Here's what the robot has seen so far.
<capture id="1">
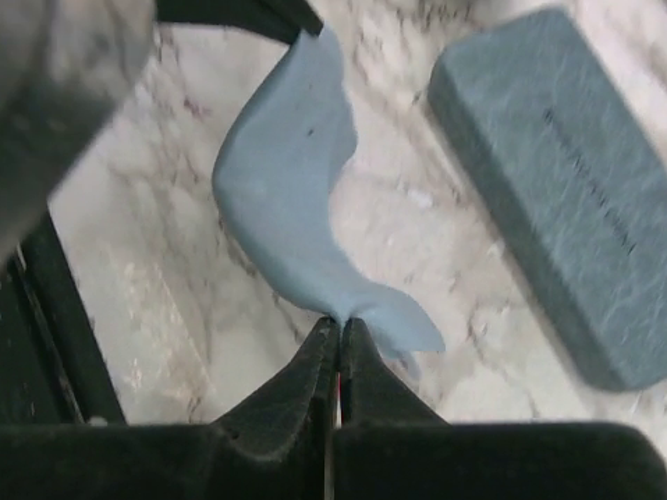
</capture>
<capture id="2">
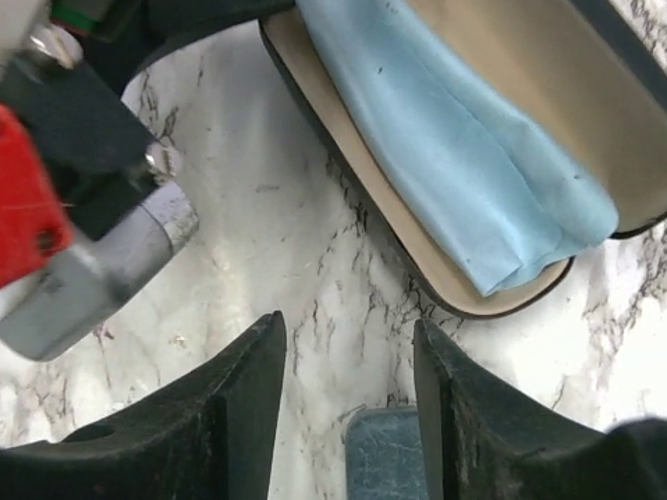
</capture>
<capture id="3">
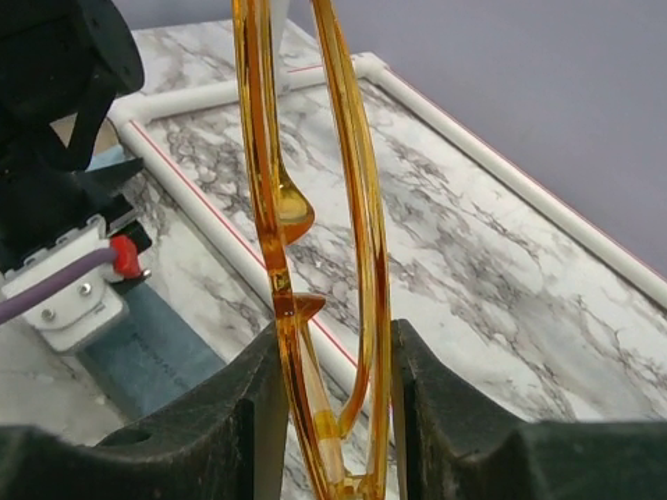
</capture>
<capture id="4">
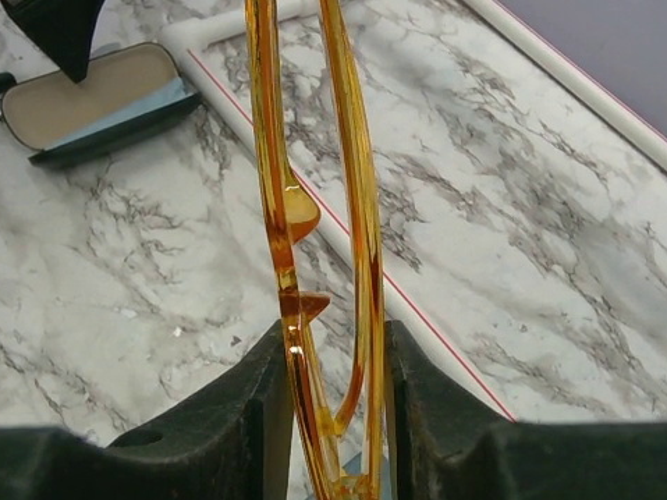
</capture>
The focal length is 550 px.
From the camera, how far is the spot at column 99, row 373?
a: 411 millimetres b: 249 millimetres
a
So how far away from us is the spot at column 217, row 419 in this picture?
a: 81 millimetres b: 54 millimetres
a
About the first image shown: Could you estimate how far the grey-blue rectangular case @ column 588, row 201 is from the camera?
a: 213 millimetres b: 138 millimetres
a
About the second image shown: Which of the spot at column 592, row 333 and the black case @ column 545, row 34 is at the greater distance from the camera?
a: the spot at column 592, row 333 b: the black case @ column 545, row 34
a
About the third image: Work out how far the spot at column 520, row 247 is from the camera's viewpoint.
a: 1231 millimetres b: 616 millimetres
b
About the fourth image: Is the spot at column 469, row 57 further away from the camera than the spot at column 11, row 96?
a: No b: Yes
b
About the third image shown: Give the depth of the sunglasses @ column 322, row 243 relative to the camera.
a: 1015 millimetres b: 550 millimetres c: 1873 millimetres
b
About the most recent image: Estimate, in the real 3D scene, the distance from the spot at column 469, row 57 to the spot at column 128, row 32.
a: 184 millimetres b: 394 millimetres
b
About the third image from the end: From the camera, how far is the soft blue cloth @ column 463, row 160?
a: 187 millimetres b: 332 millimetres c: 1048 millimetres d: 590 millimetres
a
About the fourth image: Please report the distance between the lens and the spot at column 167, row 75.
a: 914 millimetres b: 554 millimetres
b
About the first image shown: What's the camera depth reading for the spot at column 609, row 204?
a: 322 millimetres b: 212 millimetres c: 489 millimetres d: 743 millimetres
b
